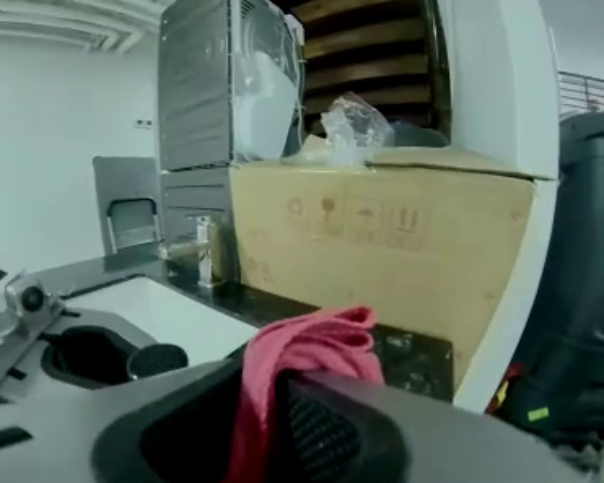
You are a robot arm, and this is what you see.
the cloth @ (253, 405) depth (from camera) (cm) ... 8.9
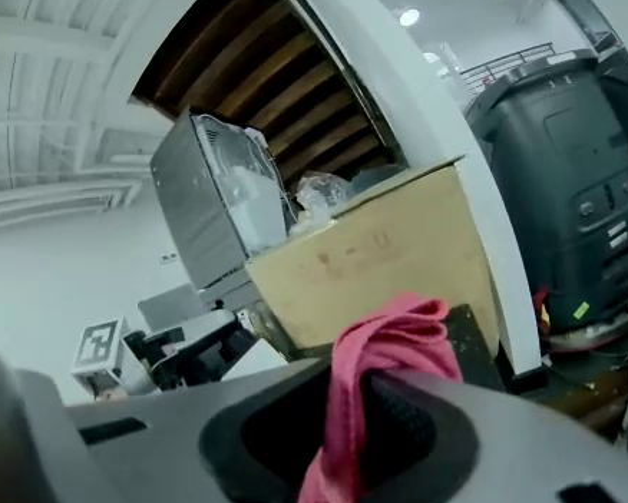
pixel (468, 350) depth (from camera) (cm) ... 24.0
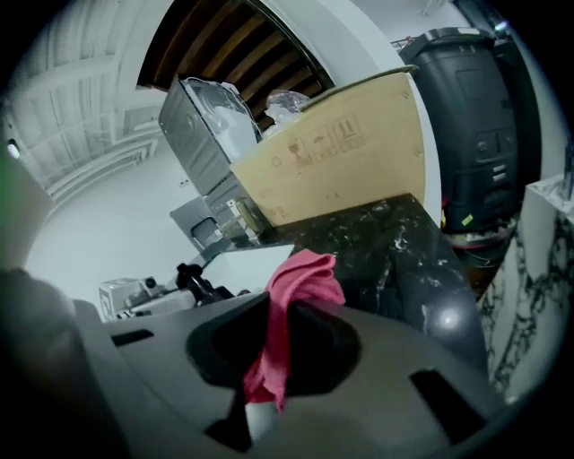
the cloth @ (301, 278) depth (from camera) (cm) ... 9.8
